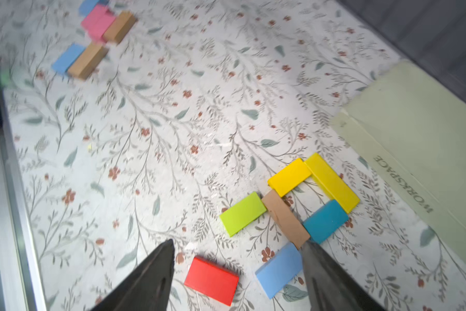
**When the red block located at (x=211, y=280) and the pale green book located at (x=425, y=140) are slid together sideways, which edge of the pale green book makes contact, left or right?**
left

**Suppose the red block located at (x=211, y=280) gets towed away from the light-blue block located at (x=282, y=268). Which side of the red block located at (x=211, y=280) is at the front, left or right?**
left

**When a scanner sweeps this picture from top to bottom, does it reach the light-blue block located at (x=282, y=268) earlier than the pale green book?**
no

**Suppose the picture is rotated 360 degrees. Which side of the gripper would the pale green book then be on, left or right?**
right

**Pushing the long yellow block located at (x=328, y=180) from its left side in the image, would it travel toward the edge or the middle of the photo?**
the edge

